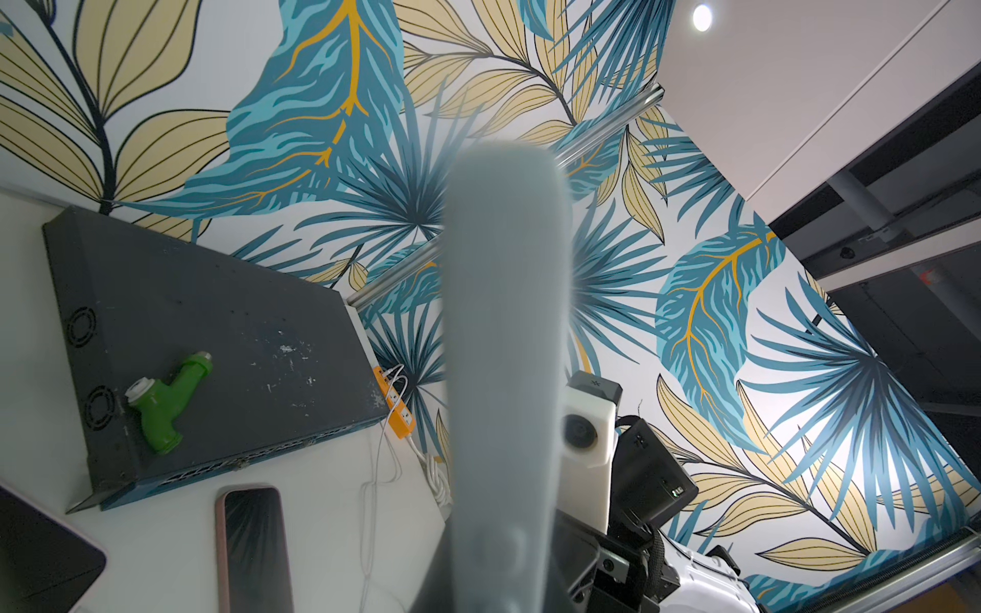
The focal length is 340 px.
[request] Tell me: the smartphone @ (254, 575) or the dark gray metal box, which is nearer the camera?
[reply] The smartphone, it seems.
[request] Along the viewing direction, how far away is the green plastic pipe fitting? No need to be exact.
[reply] 312 mm.
